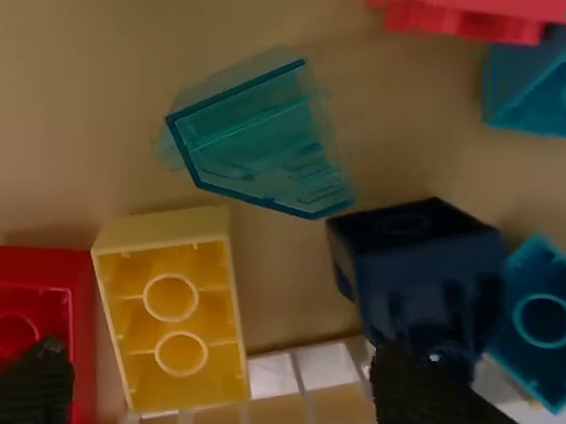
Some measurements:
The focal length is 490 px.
Moving the red block at pixel (8,296) horizontally to reach the yellow plastic block at pixel (164,264): right or left?
right
In this image, would the yellow plastic block at pixel (164,264) be right or left of the dark blue block at pixel (419,264)?
left
